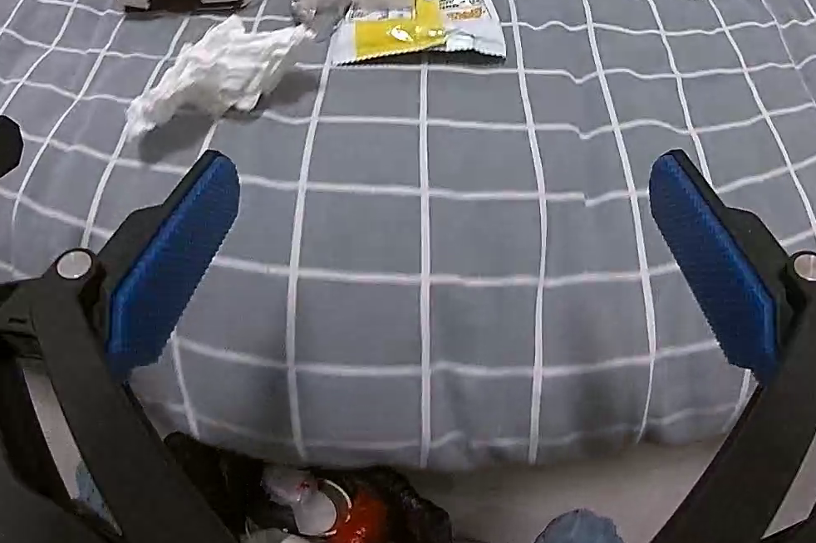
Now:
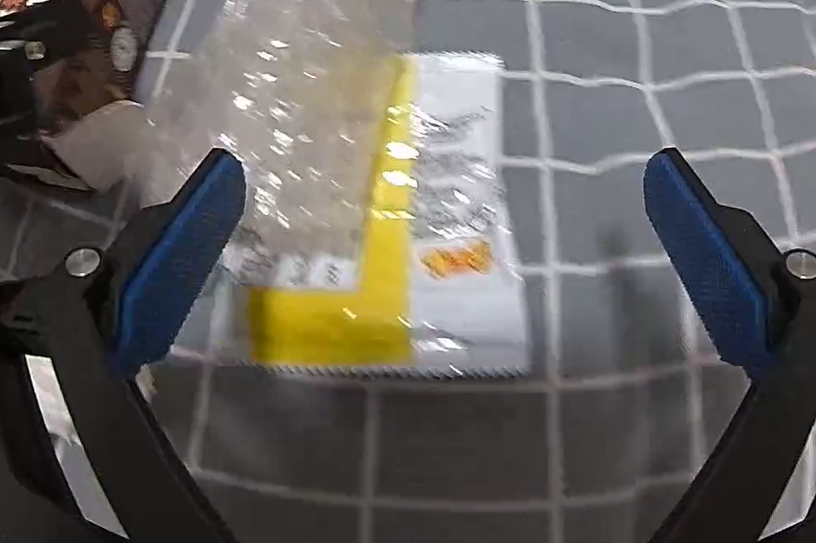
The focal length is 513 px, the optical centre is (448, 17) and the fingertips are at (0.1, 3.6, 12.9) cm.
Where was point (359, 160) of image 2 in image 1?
out of view
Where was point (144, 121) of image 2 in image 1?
out of view
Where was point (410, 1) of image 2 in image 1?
out of view
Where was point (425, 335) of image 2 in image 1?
[454, 35]
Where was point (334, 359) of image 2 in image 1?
[403, 47]
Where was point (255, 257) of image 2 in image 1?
[357, 13]
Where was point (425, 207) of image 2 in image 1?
out of view
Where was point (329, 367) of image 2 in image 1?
[400, 51]
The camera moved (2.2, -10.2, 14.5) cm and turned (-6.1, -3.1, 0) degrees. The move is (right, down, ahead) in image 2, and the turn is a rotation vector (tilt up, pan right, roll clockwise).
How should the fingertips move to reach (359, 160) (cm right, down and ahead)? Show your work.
In image 1: out of view, so can't triangulate
Estimated depth ≈ 14.3 cm
Right of the camera ≈ -2.6 cm
Down from the camera ≈ 4.1 cm
From the fingertips = (right, down, depth) − fingertips = (-2.6, 4.1, 14.3) − (0.1, 3.6, 12.9) = (-2.7, 0.5, 1.4) cm
Between the fingers? maybe
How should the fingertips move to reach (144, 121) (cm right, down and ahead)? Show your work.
In image 1: out of view, so can't triangulate
Estimated depth ≈ 14.3 cm
Right of the camera ≈ -9.9 cm
Down from the camera ≈ 3.4 cm
From the fingertips = (right, down, depth) − fingertips = (-9.9, 3.4, 14.3) − (0.1, 3.6, 12.9) = (-10.0, -0.2, 1.4) cm
Between the fingers? no
